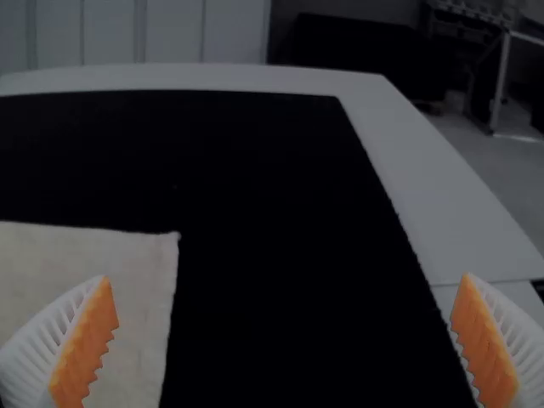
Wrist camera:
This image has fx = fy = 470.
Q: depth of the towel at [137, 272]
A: 39.5 cm.
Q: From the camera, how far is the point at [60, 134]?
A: 64.2 cm.
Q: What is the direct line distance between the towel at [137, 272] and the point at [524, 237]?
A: 47.0 cm.
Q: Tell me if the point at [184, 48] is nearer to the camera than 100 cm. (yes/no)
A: No.
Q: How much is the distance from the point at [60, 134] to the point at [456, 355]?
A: 61.3 cm.
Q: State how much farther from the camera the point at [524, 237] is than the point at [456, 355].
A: 19.5 cm.
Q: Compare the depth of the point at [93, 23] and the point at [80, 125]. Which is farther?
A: The point at [93, 23].
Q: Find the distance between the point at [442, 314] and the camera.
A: 40.8 cm.
